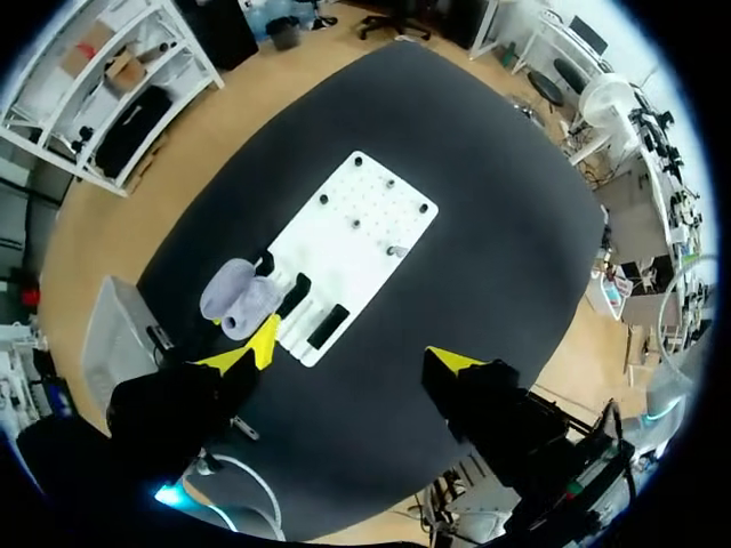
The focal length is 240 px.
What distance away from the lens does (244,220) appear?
13.84 inches

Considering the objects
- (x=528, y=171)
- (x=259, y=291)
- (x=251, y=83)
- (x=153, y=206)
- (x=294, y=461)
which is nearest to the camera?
(x=259, y=291)

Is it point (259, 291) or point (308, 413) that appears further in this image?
point (308, 413)

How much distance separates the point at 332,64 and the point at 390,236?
66.01 inches

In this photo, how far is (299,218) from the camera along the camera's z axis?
342mm

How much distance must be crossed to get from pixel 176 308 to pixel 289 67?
1.779 metres

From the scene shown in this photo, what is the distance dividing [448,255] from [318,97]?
1.208 feet

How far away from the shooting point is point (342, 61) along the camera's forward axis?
1262 mm

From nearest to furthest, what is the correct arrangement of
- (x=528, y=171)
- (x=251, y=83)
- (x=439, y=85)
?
(x=528, y=171) → (x=439, y=85) → (x=251, y=83)

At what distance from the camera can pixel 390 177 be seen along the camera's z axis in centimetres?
34.4

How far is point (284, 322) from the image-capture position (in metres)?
0.326

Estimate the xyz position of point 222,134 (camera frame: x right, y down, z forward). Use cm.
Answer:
(-81.6, -84.9, 121.9)

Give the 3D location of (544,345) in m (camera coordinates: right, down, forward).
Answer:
(0.345, 0.140, 0.310)

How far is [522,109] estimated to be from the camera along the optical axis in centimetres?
115.5

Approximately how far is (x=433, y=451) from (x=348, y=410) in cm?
17.1

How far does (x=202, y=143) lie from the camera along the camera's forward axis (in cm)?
121.7

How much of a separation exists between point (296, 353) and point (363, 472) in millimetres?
245

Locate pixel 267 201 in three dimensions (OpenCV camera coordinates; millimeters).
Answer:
(-128, -102, 353)

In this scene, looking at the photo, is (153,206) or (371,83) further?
(153,206)

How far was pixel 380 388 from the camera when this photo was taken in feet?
1.036

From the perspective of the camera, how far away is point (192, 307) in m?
0.340

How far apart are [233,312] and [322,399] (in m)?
0.238

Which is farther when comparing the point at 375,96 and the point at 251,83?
the point at 251,83
